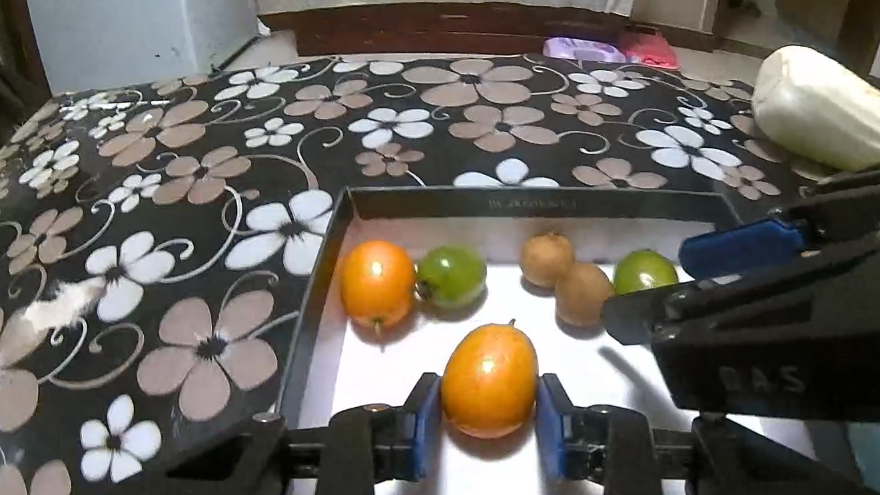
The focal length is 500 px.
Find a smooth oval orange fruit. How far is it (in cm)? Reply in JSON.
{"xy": [489, 379], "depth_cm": 14.6}
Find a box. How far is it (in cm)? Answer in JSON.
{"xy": [337, 370], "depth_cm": 18.6}
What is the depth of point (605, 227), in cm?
22.3
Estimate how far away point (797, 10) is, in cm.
249.3
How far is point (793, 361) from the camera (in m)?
0.082
